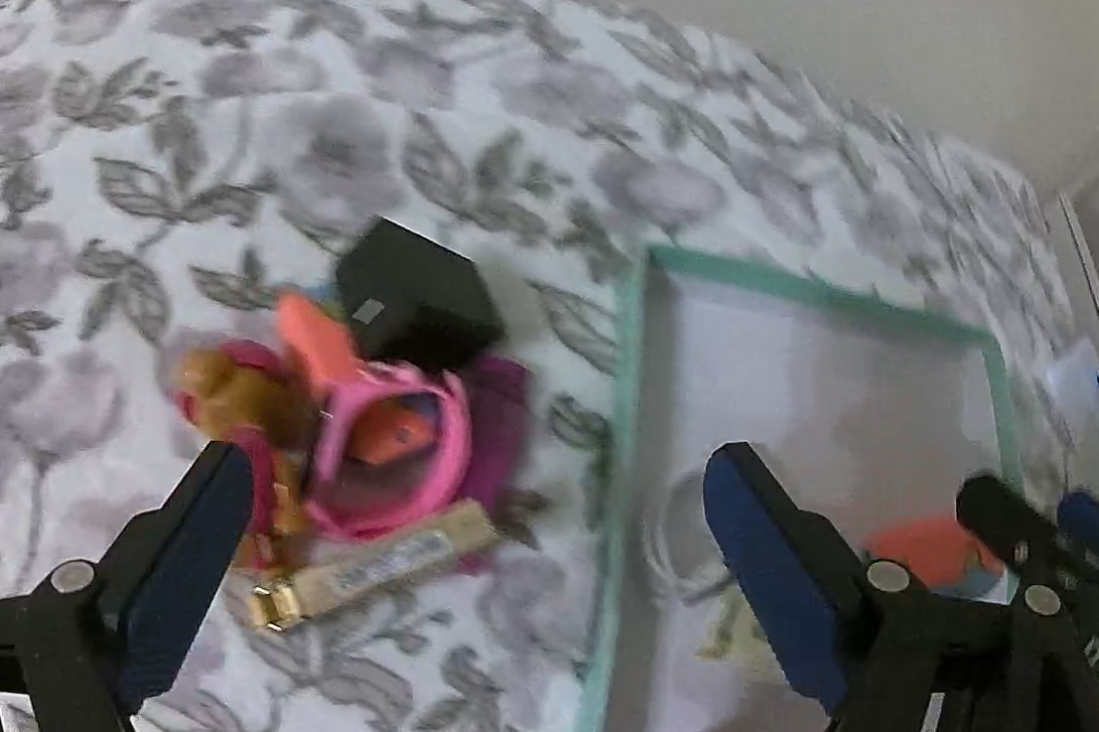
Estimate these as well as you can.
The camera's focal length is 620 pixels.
<question>Width across the black charger, please. Reply in plain English.</question>
<answer>About 6.3 cm, judging by the image.</answer>
<question>Of the brown toy and the tray, which lies nearer to the camera? Reply in plain English.</question>
<answer>Pretty sure it's the brown toy.</answer>
<question>Distance of the black charger from the lens? Reply in plain English.</question>
<answer>Looks like 19.0 cm.</answer>
<question>Who's closer to the camera, the pink watch or the gold harmonica? Reply in plain English.</question>
<answer>the gold harmonica</answer>
